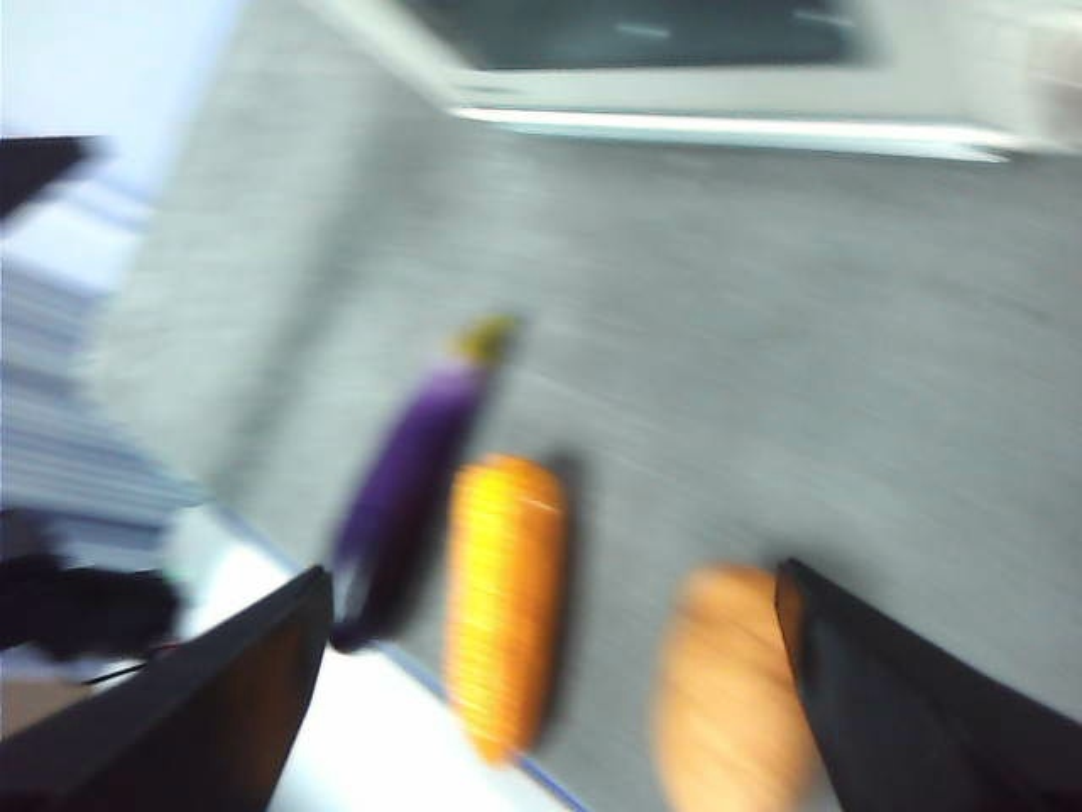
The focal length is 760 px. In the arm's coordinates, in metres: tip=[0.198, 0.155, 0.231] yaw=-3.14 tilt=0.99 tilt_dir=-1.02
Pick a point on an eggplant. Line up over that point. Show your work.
Eggplant: pixel (406, 491)
Going straight down, the gripper lands at: (915, 683)
Gap right in the picture ≈ -0.234 m
Gap up in the picture ≈ 0.103 m
Picture right, in the arm's axes = (cos(yaw), sin(yaw)) = (cos(-3.14), sin(-3.14)) = (-1.000, -0.002)
Picture up, in the arm's axes = (-sin(yaw), cos(yaw)) = (0.002, -1.000)
Move = gap right × picture right + gap up × picture up = -0.234 × (-1.000, -0.002) + 0.103 × (0.002, -1.000) = (0.234, -0.103) m
New position = tip + move = (0.198, 0.155) + (0.234, -0.103) = (0.432, 0.052) m
Length of the move = √(0.234² + (-0.103)²) = 0.256 m
Lined up already (within 0.02 m)? 0.256 ≥ 0.02, so no
